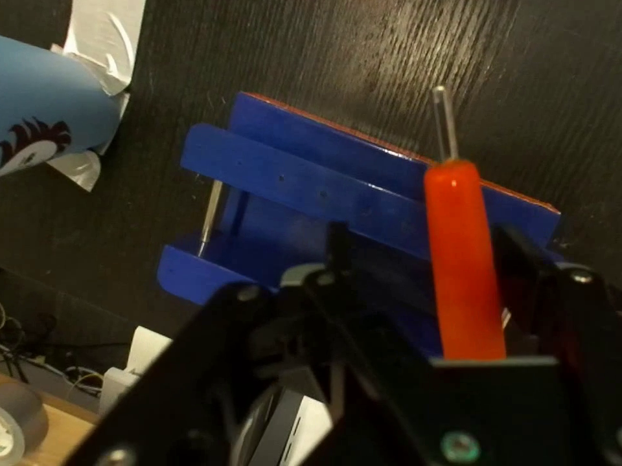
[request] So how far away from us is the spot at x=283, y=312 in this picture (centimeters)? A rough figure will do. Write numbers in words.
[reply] Twelve centimetres
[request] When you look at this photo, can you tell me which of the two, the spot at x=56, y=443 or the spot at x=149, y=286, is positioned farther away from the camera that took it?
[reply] The spot at x=56, y=443
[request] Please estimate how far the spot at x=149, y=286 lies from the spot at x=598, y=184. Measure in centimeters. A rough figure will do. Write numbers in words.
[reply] Thirty centimetres
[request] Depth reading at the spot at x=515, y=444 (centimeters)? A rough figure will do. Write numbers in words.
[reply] Seven centimetres
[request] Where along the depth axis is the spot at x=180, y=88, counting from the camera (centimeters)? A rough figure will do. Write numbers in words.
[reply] Thirty-one centimetres
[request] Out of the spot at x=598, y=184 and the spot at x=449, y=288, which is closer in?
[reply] The spot at x=449, y=288
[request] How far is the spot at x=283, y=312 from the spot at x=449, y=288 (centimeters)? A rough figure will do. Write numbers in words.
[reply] Six centimetres
